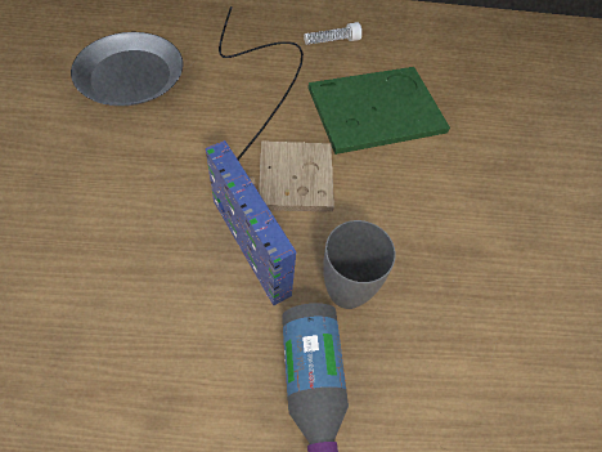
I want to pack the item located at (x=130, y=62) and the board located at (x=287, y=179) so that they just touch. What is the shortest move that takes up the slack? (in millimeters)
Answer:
172 mm
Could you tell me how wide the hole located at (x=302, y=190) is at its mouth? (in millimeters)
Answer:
16 mm
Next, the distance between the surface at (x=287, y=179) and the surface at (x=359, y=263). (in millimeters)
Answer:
162 mm
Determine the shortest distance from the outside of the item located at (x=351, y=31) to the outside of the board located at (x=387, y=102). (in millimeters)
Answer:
90 mm
